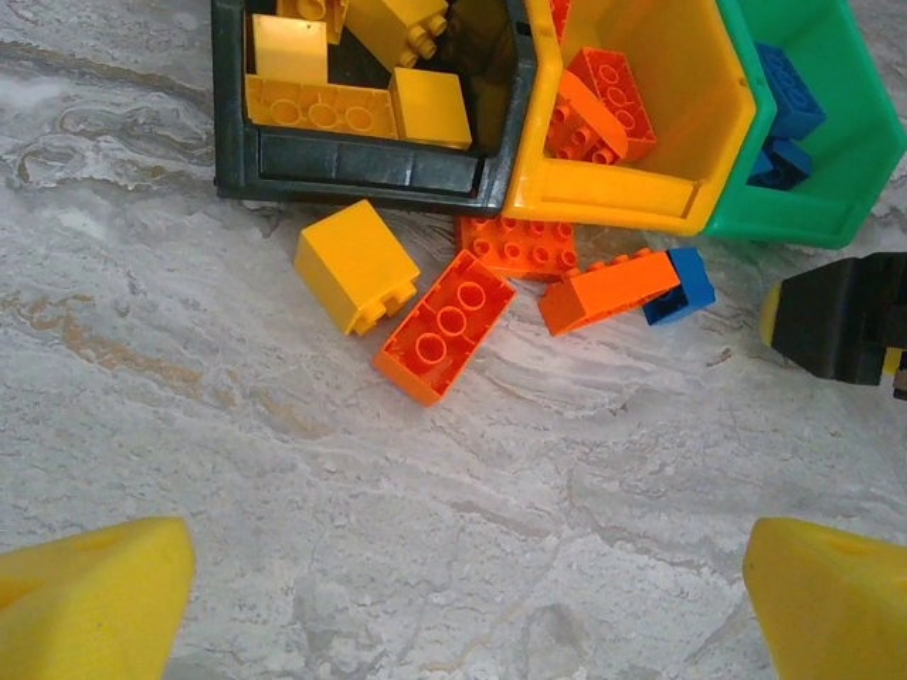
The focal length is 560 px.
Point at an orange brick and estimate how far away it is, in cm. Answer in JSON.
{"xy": [618, 286], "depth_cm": 26.3}
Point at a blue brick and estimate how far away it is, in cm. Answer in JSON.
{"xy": [801, 114], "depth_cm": 32.7}
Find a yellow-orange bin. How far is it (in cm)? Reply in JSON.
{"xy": [675, 43], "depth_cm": 30.3}
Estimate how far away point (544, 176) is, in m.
0.25
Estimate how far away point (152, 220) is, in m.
0.23
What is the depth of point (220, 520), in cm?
19.9
